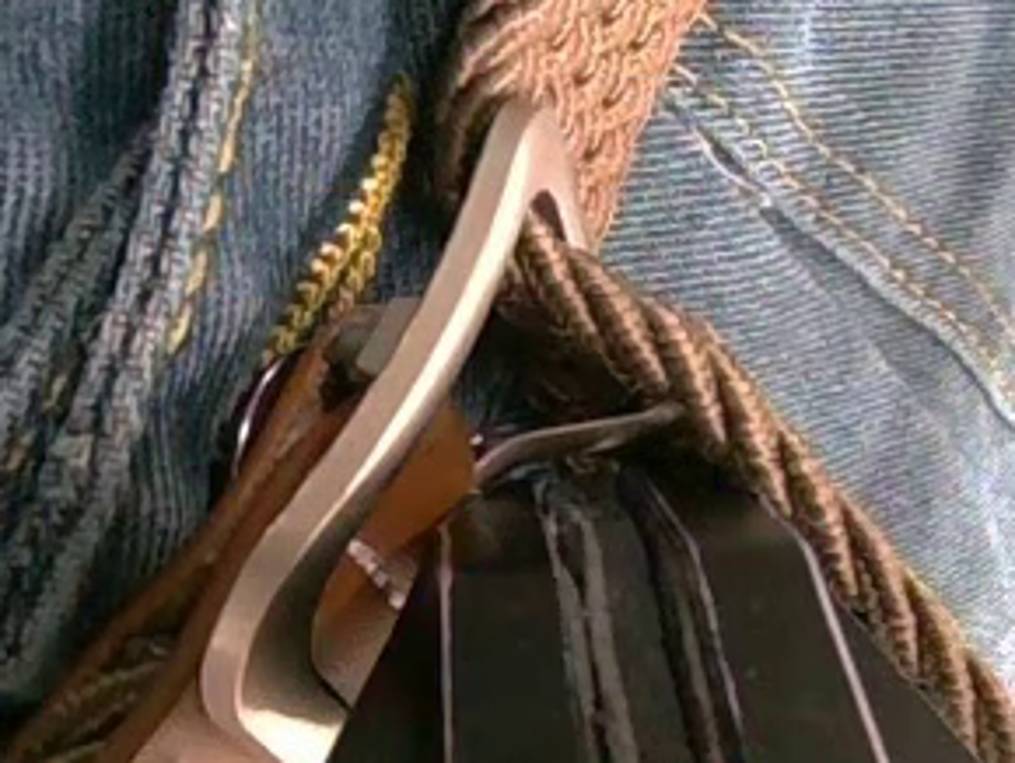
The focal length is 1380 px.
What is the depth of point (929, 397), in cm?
15.5
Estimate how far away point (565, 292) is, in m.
0.091
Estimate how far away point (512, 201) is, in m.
0.088
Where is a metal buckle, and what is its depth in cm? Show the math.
Pixel: (267, 694)
Opposite edges: (248, 735), (544, 112)
Apparent span = sqrt((544 - 248)**2 + (735 - 112)**2) = 690 px
Physical span ~ 4.4 cm
Distance from the camera = focal length * physical span / apparent span = 1380 * 4.4 / 690 = 8.8 cm
